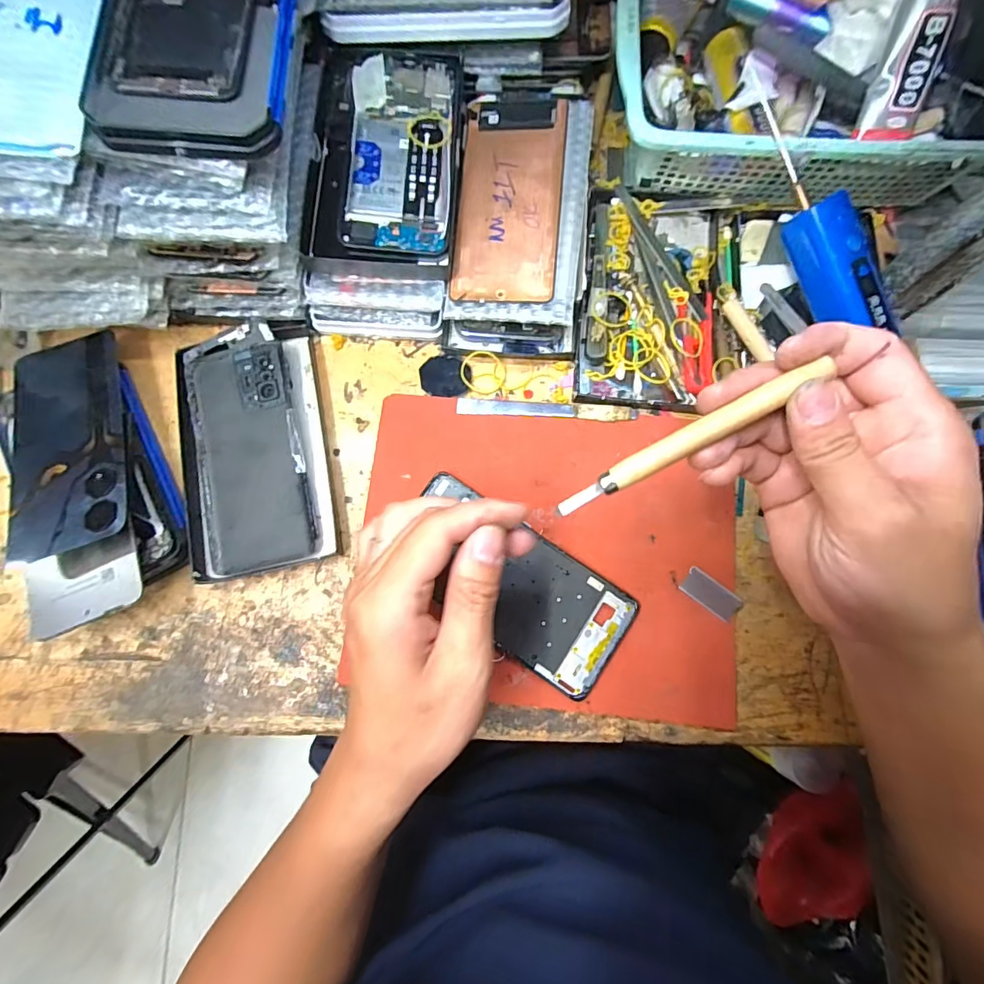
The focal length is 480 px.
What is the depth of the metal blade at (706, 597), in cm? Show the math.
Edge pixels: (685, 576), (737, 613)
Real span ≈ 4.2 cm
Span in the image = √((737 - 685)² + (613 - 576)²) = 64 px
Distance from the camera = focal length · real span / span in the image = 480 · 4.2 / 64 = 31.5 cm
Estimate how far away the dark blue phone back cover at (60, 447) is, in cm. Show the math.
Edge pixels: (67, 342), (67, 553)
Real span ≈ 14.3 cm
Span in the image = 553 - 342 = 211 px
Distance from the camera = focal length · real span / span in the image = 480 · 14.3 / 211 = 32.5 cm
